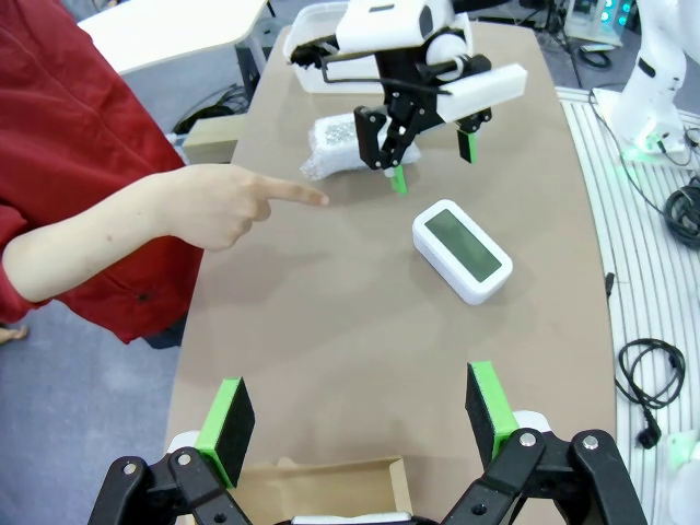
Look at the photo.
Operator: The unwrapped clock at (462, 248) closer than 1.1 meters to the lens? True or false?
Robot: true
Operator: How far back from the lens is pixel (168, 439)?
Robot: 0.468 meters
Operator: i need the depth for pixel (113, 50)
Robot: 0.949 meters
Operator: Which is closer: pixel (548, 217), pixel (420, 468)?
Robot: pixel (420, 468)
